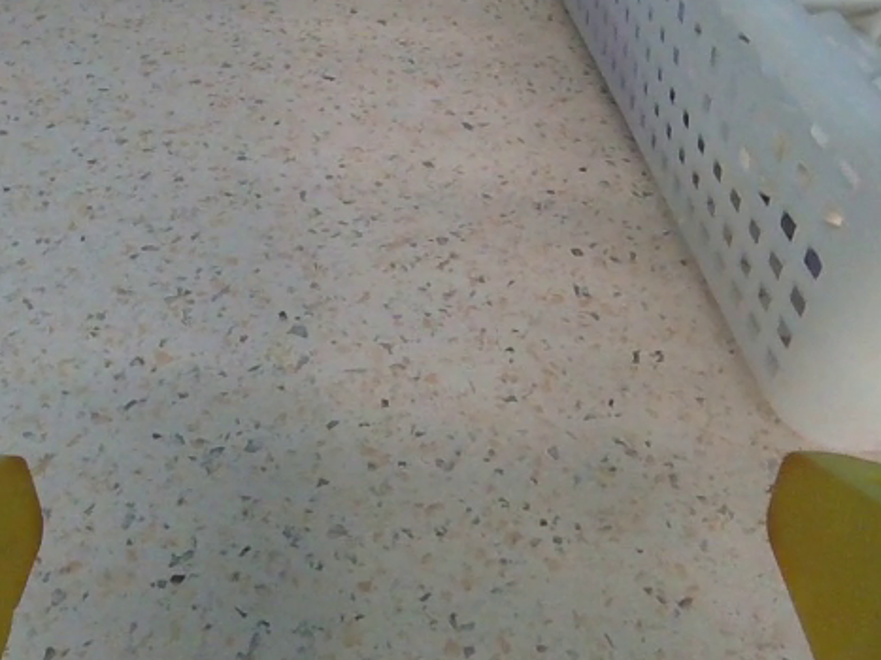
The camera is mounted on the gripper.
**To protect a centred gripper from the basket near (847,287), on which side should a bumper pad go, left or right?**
right

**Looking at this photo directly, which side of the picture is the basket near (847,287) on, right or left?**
right

